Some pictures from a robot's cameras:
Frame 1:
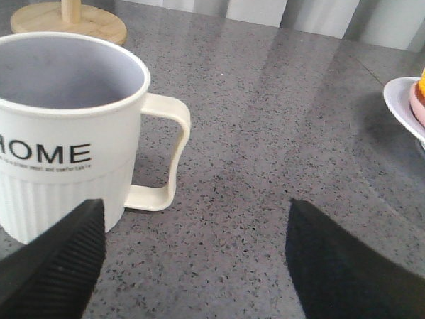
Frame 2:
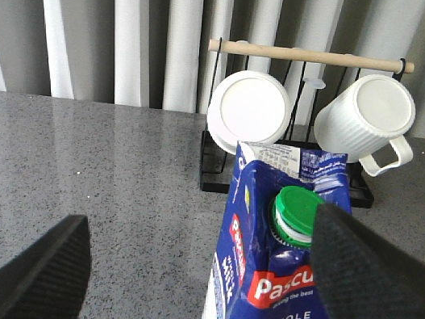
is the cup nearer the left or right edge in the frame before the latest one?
left
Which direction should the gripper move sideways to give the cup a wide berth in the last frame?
left
